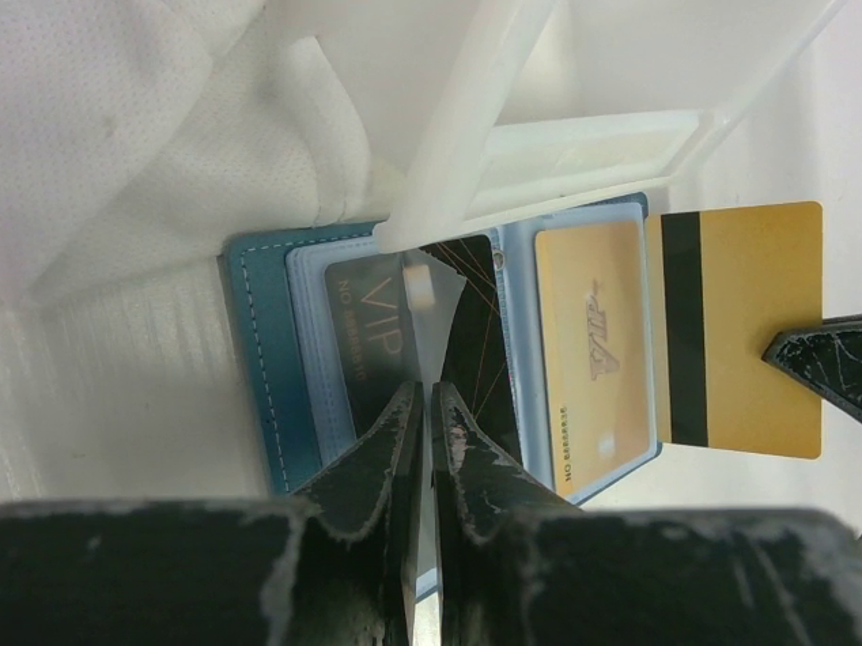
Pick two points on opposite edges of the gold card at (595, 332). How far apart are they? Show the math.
Actual span ~ 8.5 cm
Endpoints: (587, 226), (606, 475)
Span in pixels = sqrt((606 - 587)**2 + (475 - 226)**2) = 250 px
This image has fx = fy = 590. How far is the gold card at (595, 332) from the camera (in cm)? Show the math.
Depth = focal length * actual span / span in pixels = 590 * 8.5 / 250 = 20.1 cm
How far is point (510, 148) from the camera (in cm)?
11.9
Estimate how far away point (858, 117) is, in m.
0.374
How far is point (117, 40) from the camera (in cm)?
9.9
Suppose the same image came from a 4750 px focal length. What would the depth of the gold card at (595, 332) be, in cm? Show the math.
Depth = focal length * actual span / span in pixels = 4750 * 8.5 / 250 = 161.5 cm
